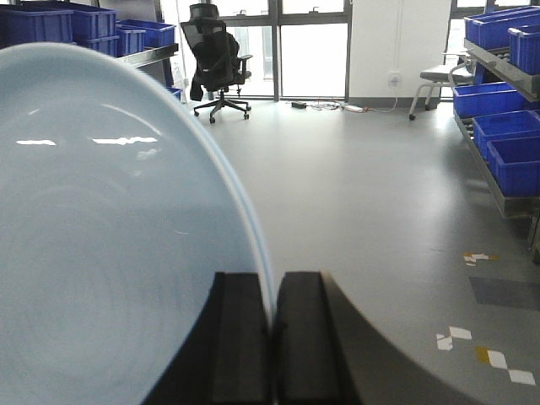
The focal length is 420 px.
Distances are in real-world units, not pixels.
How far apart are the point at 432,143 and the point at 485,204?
105.4 centimetres

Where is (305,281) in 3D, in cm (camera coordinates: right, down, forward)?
(0.9, 2.4, 10.6)

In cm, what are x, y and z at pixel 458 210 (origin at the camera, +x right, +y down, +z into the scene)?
(100.1, 11.8, 222.3)

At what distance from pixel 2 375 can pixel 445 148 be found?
3282 mm

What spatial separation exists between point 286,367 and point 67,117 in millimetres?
117

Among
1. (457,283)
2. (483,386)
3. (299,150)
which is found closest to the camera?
(483,386)

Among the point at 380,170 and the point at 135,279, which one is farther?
the point at 380,170

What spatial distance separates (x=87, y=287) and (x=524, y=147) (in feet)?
7.75

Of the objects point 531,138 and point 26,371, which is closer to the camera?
point 26,371

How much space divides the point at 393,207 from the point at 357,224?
11.73 inches

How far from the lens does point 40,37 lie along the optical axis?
2077 millimetres

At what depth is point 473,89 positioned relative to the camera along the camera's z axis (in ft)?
10.64

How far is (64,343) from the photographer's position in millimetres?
153

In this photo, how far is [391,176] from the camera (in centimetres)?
269.4

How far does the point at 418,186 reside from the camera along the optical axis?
2.53 m

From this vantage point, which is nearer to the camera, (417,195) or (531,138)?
(531,138)

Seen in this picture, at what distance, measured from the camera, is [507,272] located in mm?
1721

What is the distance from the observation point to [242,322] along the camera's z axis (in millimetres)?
91

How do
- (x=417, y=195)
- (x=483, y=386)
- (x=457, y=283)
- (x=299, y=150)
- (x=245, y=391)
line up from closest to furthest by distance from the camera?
(x=245, y=391) < (x=483, y=386) < (x=457, y=283) < (x=417, y=195) < (x=299, y=150)

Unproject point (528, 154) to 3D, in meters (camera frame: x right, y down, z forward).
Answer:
(1.291, -0.167, 2.097)

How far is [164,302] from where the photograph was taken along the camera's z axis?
0.471 ft

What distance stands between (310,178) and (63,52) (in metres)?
2.61

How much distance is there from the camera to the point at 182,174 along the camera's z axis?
0.454 ft
